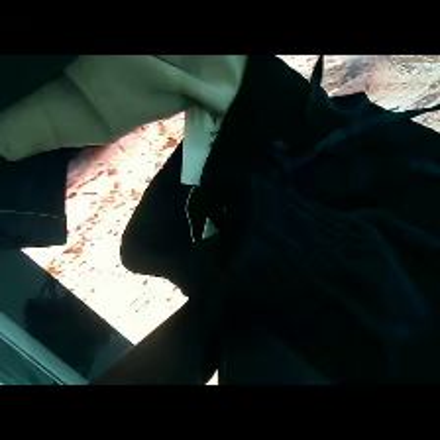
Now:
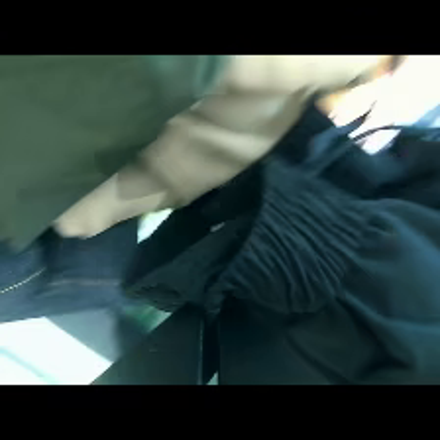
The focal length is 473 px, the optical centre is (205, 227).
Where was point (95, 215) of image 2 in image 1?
[18, 135]
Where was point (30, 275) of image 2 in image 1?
out of view
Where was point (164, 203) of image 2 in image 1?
[91, 135]
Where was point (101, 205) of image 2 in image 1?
[25, 125]
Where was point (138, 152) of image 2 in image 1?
[67, 69]
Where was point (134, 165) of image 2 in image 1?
[62, 88]
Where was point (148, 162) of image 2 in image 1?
[77, 85]
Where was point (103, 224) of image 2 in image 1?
[25, 149]
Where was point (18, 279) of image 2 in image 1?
out of view
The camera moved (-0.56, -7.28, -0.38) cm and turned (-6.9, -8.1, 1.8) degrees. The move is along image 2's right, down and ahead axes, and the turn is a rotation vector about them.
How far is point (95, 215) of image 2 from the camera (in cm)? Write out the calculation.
In image 1: (18, 135)
Lens distortion: small
Without the rotation = (18, 135) rotated by (6.9, 8.1, -1.8) degrees = (84, 85)
Disparity in y = 85 - 215 = -130 px
Pixels from centre = 85 - 227 = -142 px
Depth = (focal length × move down - pixels from centre × move ahead) / disparity = (473 × (-7.28) - (-142) × (-0.38)) / (-130) = (-3443.44 - 53.96) / (-130) = -3497.4 / (-130) = 26.9 cm
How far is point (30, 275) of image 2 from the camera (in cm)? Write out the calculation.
In image 1: out of view, so can't triangulate
Depth ≈ 26.3 cm
